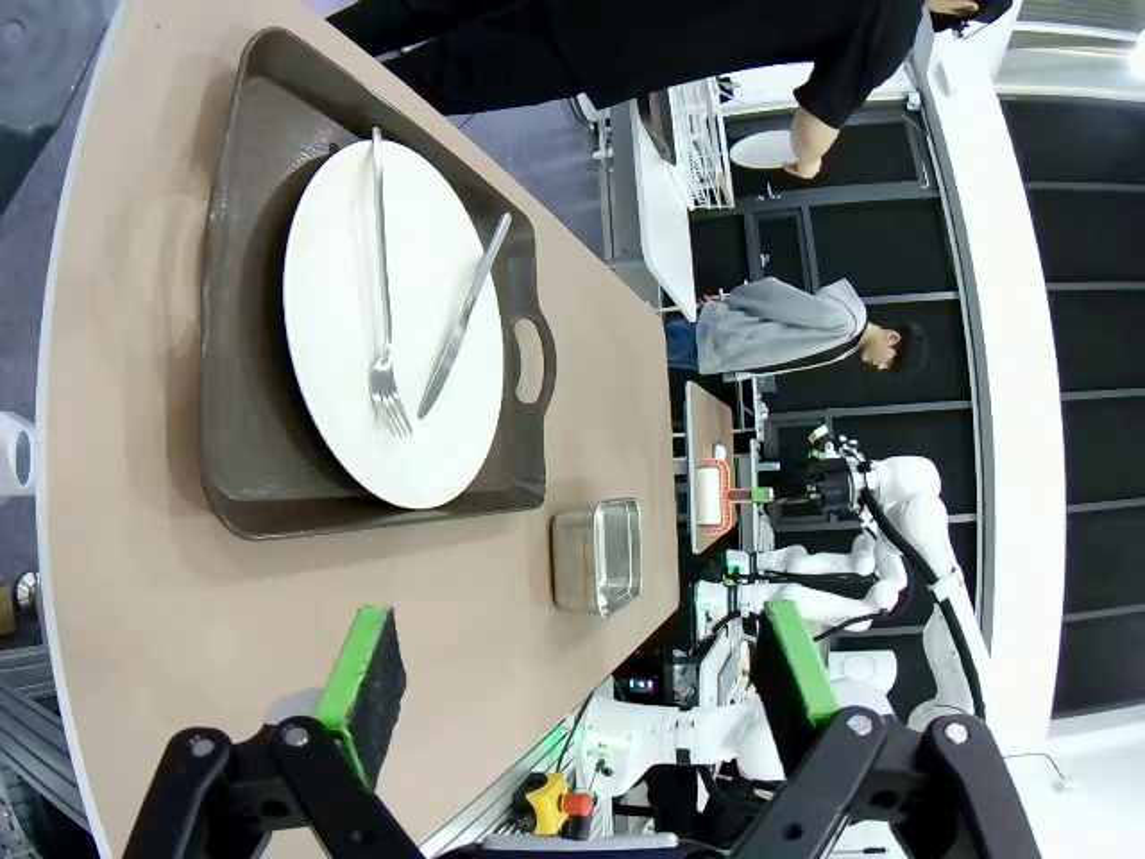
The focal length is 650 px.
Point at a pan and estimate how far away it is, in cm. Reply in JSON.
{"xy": [600, 557], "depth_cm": 66.3}
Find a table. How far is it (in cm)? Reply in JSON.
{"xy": [145, 593], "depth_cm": 25.0}
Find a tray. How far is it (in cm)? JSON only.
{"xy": [235, 269], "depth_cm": 30.7}
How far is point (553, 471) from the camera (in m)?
0.717
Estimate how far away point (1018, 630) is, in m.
3.203
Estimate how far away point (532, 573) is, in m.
0.646
